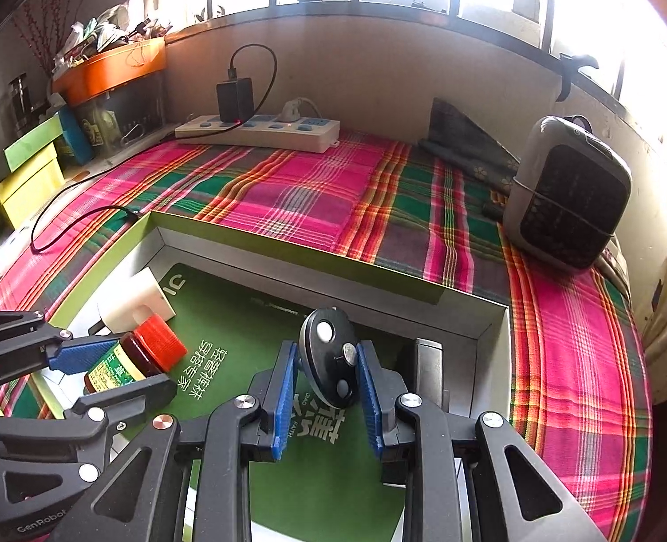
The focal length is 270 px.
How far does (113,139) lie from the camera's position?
1.153 feet

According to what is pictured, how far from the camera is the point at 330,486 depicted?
0.306ft

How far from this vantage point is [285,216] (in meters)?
0.222

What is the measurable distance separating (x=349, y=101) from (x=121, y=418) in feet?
1.450

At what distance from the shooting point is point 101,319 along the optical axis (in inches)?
4.17

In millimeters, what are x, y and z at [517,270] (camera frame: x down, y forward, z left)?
(-2, 199, -161)

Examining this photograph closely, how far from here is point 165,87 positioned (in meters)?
0.402

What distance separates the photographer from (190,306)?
6.06 inches

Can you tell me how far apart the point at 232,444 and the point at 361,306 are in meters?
0.107

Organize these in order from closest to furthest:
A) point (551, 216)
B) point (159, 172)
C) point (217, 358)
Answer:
point (217, 358) < point (551, 216) < point (159, 172)

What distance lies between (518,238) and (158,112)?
2.182 feet

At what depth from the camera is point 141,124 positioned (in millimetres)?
400

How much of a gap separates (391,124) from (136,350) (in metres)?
0.411

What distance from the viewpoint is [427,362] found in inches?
4.27

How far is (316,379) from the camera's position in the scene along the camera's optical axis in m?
0.102

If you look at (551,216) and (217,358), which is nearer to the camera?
(217,358)

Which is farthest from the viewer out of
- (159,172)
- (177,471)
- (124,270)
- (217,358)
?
(159,172)

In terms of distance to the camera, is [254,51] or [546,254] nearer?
[546,254]

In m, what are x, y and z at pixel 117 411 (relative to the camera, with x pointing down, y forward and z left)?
(0.057, 0.075, 0.088)

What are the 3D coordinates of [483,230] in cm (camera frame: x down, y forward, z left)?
(-4.1, 23.7, -14.7)

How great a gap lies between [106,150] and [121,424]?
0.540 metres

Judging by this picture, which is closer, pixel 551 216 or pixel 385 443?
pixel 385 443

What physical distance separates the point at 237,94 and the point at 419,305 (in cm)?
36.3
